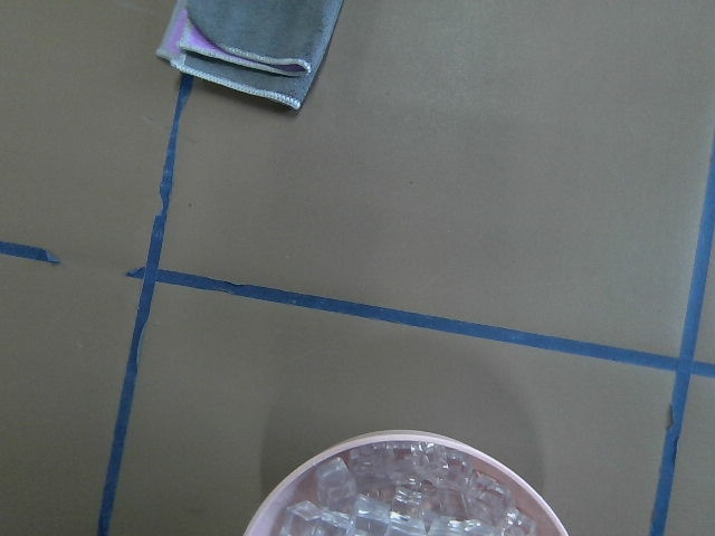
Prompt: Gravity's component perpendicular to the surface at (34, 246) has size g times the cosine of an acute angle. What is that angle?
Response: 0 deg

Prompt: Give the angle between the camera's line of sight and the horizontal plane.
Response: 86 deg

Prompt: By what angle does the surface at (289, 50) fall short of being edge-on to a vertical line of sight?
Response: 76 deg

